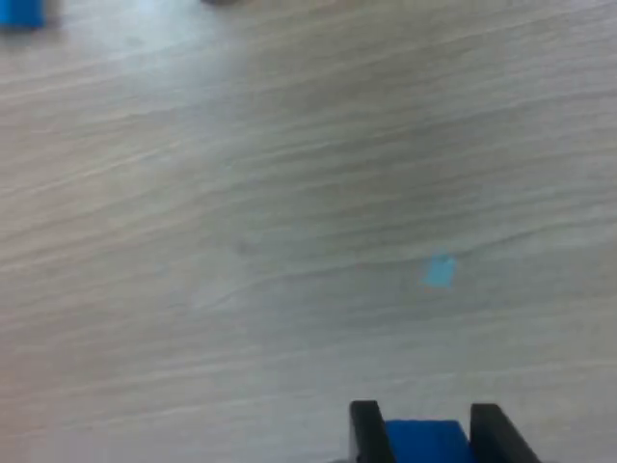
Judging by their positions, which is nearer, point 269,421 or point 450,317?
point 450,317

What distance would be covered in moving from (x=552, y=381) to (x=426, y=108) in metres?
0.138

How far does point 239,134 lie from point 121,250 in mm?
78

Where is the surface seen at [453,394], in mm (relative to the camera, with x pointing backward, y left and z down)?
(-277, -68, 75)

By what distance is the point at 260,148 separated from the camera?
0.251 metres

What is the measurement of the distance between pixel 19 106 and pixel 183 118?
0.071 m

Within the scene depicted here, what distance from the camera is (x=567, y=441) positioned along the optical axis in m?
0.279

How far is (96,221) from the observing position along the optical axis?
0.267 metres

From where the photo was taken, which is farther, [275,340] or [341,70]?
[275,340]

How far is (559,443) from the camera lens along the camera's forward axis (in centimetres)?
28.0

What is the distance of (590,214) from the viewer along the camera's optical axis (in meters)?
0.247

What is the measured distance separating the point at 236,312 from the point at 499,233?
123 millimetres

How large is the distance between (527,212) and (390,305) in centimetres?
7.1

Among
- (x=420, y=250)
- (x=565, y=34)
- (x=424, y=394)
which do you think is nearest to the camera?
(x=565, y=34)

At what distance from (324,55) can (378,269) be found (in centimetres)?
9.4

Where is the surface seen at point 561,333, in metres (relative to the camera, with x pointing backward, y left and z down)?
(-0.264, -0.113, 0.044)

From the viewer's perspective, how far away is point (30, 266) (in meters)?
0.277

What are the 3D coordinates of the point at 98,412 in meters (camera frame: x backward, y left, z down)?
(-0.297, 0.104, 0.090)

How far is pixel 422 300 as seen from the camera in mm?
265

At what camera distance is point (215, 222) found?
0.861 ft

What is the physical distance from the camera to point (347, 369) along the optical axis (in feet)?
0.914

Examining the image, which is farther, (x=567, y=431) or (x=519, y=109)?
(x=567, y=431)

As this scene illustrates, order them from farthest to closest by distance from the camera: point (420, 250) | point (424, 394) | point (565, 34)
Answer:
1. point (424, 394)
2. point (420, 250)
3. point (565, 34)
